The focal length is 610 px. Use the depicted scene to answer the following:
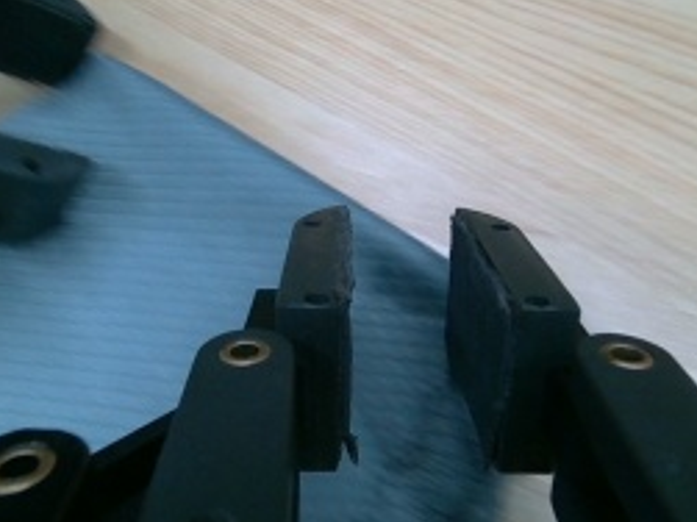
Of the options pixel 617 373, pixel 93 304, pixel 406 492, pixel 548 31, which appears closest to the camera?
pixel 617 373

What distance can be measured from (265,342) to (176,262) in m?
0.063

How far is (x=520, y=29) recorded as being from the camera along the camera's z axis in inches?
5.73

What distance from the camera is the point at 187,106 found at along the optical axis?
0.140 meters

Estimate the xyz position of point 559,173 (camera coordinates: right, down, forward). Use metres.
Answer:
(0.044, -0.018, 0.126)

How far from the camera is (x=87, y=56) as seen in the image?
0.484 ft

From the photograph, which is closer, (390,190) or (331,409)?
(331,409)

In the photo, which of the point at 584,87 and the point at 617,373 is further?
the point at 584,87

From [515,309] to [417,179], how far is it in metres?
0.065

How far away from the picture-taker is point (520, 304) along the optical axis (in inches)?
2.71

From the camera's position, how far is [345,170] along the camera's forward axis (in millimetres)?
132

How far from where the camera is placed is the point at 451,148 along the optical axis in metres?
0.132

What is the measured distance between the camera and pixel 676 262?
0.114m

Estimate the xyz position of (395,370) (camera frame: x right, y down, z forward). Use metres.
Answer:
(0.009, 0.020, 0.109)

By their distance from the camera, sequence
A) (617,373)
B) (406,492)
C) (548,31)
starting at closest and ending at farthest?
(617,373), (406,492), (548,31)

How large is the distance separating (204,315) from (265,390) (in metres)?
0.060

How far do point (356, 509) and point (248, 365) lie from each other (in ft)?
0.157

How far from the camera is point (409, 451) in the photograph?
104mm

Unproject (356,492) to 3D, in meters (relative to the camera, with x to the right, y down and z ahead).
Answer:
(0.001, 0.039, 0.102)

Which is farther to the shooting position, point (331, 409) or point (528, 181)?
point (528, 181)

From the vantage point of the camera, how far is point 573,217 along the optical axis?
0.121 m

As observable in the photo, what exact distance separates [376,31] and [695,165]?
80mm
